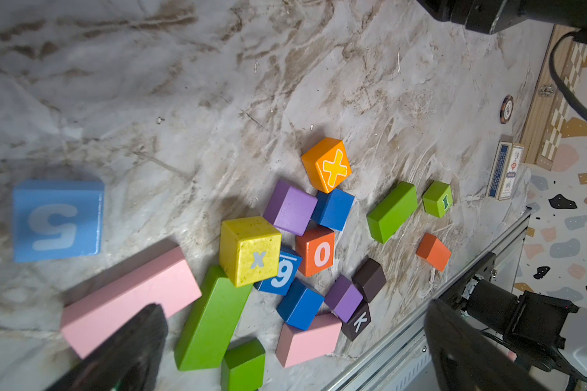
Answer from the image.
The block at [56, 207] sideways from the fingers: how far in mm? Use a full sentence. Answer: The lateral move that lines the hand up with the block at [56, 207] is 103 mm left.
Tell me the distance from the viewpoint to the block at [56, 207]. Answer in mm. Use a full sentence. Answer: The range from the camera to the block at [56, 207] is 113 mm.
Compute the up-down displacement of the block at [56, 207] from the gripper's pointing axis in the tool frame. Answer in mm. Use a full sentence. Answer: In end-effector coordinates, the vertical delta from the gripper's pointing axis to the block at [56, 207] is 22 mm up.
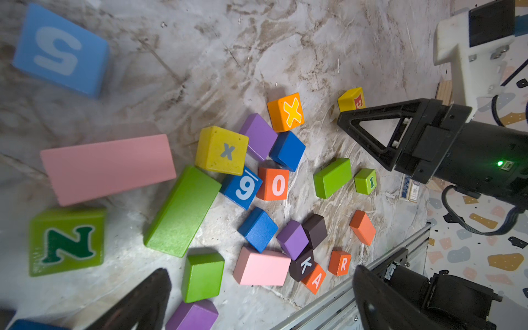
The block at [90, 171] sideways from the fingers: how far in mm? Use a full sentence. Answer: The lateral move that lines the hand up with the block at [90, 171] is 97 mm left.
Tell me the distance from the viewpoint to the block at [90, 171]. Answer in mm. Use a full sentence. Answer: The range from the camera to the block at [90, 171] is 105 mm.
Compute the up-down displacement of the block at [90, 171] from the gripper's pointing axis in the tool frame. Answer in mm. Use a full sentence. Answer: In end-effector coordinates, the vertical delta from the gripper's pointing axis to the block at [90, 171] is 40 mm up.
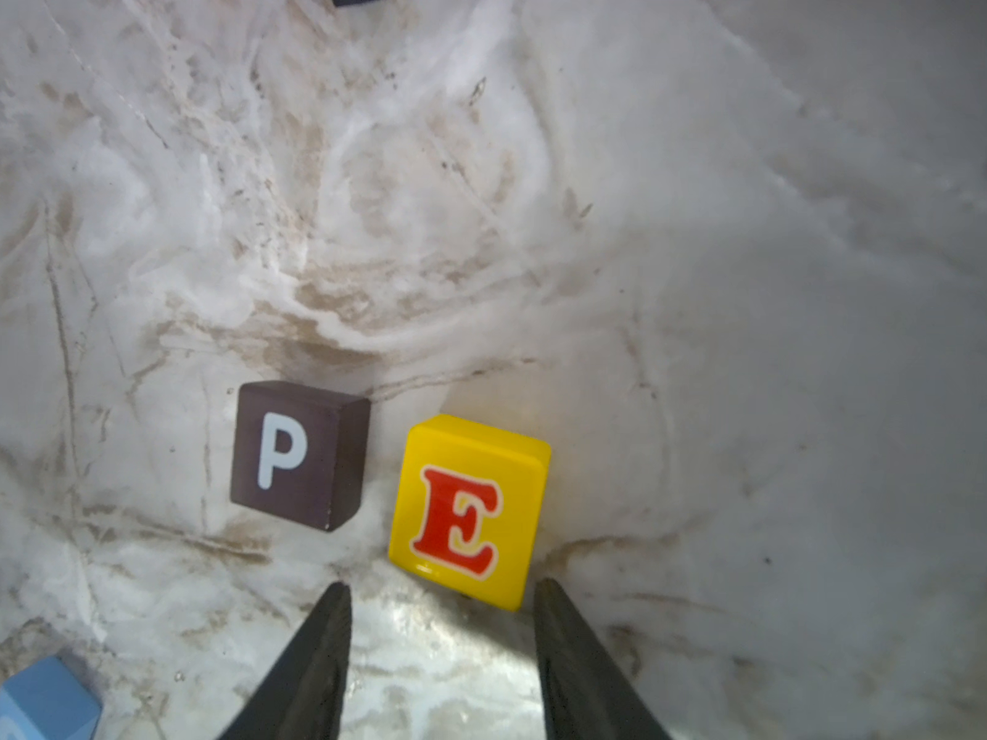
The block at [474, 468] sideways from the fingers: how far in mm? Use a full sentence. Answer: The lateral move that lines the hand up with the block at [474, 468] is 5 mm right.
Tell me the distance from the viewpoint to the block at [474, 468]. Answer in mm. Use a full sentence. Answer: The range from the camera to the block at [474, 468] is 82 mm.
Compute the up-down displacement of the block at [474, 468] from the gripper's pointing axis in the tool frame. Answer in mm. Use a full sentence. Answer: In end-effector coordinates, the vertical delta from the gripper's pointing axis to the block at [474, 468] is 35 mm up.
